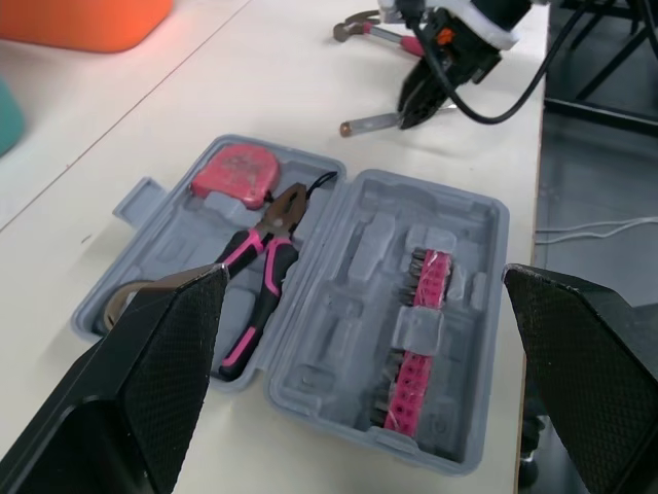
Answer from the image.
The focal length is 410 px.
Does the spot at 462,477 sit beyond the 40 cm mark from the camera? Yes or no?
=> No
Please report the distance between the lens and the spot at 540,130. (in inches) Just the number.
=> 15.4
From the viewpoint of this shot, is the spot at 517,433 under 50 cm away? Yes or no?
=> Yes
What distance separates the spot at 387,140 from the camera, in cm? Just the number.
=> 37.4
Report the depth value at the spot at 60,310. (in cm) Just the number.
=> 26.6
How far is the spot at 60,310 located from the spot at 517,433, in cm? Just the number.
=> 29.3
